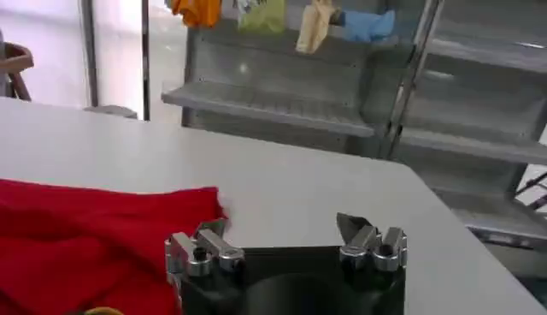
As the crow flies, the red shirt at (94,235) to the spot at pixel (382,41) is 108.0 cm.
The distance between the camera and the spot at pixel (72,78) comes out to 180.3 cm.
The front-to-back separation from the red shirt at (94,235) back to the spot at pixel (109,20) is 134.0 cm.
In this image, the depth of the spot at pixel (382,41) is roughly 104.0 cm.
The distance from the camera to the spot at pixel (81,146) is 49.3 cm.
The camera is separated from the spot at pixel (27,113) by 59.6 cm.
Depth-wise, of the spot at pixel (371,162) and the spot at pixel (100,275), the nearer is the spot at pixel (100,275).
distance from the spot at pixel (27,113) to the spot at pixel (100,275) is roughly 53.9 cm
